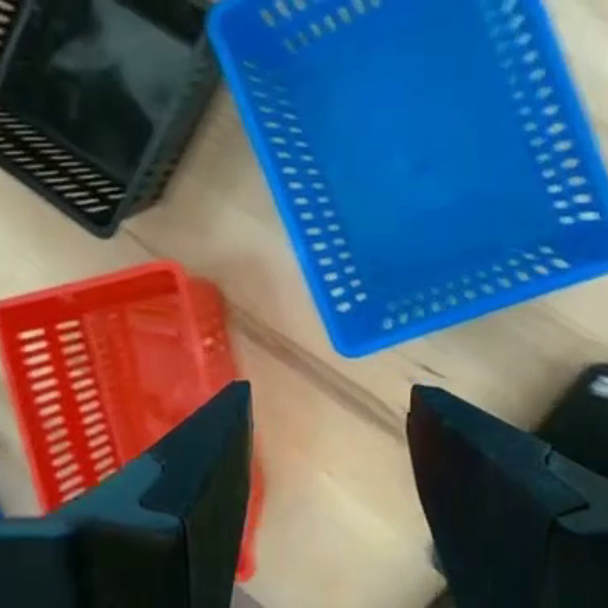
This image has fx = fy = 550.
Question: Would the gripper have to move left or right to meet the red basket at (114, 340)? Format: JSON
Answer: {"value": "left"}

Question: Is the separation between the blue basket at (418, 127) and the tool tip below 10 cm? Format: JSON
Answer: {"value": false}

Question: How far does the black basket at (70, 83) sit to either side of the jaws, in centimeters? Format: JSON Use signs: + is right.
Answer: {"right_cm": -13.6}

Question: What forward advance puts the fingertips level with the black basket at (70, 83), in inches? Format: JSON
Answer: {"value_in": 9.5}

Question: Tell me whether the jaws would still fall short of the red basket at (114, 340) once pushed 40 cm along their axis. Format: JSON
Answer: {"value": false}

